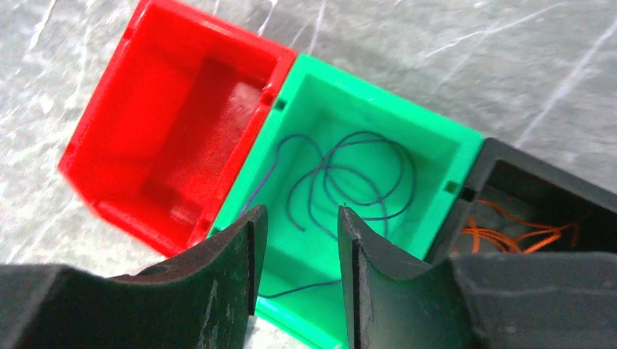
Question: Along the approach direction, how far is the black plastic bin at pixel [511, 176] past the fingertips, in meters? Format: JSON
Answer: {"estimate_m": 0.041}

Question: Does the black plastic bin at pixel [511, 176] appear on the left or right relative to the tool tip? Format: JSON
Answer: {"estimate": "right"}

